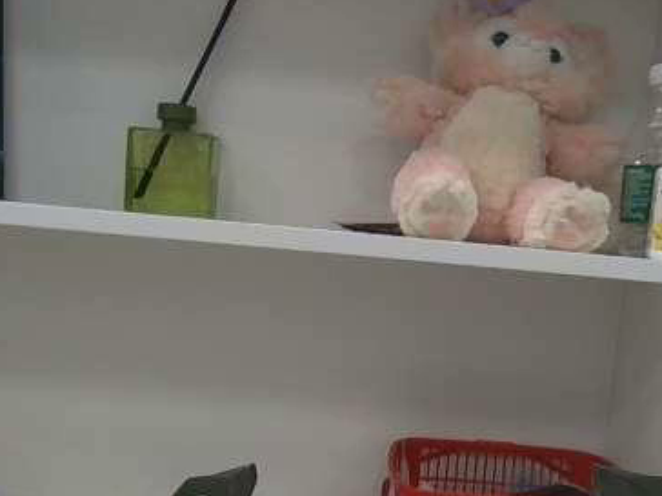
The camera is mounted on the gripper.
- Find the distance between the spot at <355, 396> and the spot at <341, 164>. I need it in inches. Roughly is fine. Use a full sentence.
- The spot at <355, 396> and the spot at <341, 164> are 10 inches apart.
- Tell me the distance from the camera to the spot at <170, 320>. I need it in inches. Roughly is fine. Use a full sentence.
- Seen from the camera, the spot at <170, 320> lies at a depth of 32 inches.
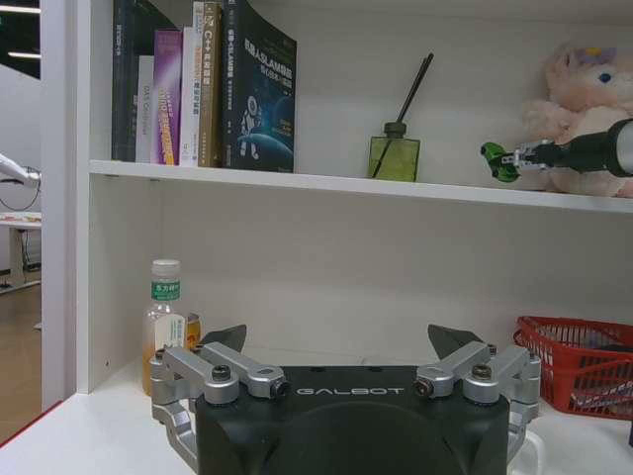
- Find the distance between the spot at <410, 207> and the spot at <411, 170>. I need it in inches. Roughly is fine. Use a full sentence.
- The spot at <410, 207> and the spot at <411, 170> are 3 inches apart.
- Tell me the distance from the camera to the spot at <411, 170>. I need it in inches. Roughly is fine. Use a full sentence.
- Seen from the camera, the spot at <411, 170> lies at a depth of 28 inches.
